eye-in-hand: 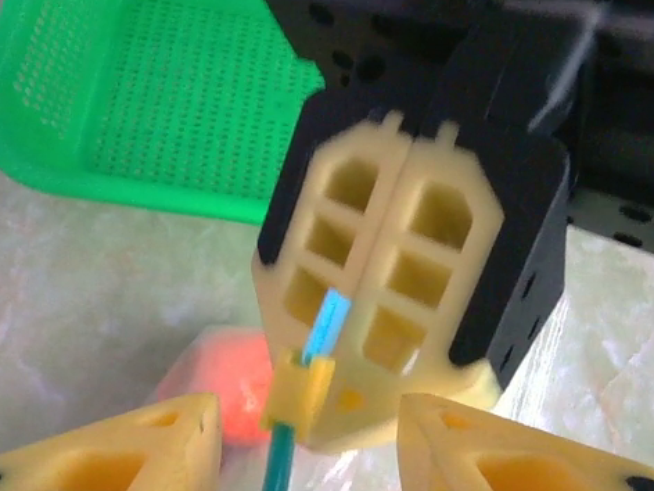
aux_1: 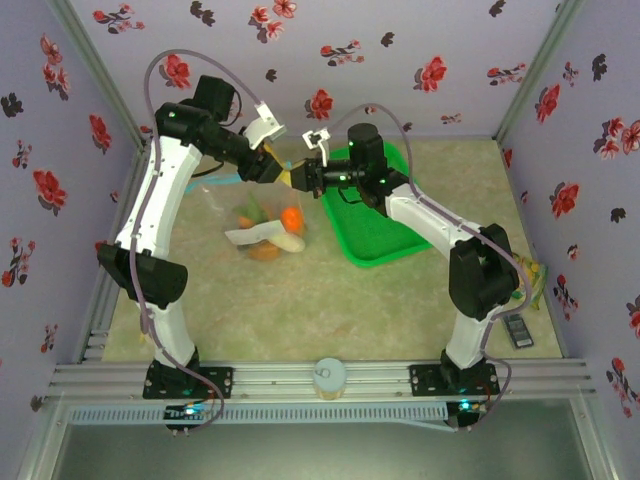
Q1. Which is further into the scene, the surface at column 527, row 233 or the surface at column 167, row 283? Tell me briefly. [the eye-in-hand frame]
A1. That's the surface at column 167, row 283.

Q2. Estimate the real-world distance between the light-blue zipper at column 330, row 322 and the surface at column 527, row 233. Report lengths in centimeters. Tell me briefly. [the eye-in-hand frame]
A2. Roughly 3.7 centimetres in a straight line.

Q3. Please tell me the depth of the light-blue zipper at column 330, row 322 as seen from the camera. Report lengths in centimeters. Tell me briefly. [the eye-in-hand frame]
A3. I'd say 9.9 centimetres.

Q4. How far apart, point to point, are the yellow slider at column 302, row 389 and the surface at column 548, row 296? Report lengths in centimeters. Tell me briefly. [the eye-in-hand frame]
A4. 5.6 centimetres

